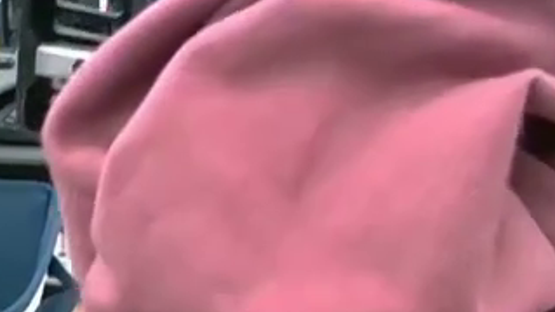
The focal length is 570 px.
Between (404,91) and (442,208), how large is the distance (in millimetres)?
17

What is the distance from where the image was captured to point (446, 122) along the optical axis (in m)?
0.07

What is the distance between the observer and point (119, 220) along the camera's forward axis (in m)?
0.08

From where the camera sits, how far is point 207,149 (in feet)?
0.25

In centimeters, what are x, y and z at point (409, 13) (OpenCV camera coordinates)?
(1.7, -1.9, 7.6)

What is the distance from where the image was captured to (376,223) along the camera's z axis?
0.07m

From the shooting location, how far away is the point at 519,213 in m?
0.08

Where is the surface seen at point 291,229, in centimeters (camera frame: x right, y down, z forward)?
(0.2, 1.0, 7.7)

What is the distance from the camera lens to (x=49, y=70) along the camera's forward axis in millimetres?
187

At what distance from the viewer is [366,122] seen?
0.258ft

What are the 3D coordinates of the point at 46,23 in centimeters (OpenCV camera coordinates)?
(-7.7, -4.4, 18.8)

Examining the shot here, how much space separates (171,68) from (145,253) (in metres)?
0.03

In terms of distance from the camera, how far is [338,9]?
2.97 inches

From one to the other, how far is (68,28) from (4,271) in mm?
422

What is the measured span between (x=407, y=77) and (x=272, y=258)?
0.101ft

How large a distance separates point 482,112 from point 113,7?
153 millimetres

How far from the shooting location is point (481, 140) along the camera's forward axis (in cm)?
7.2
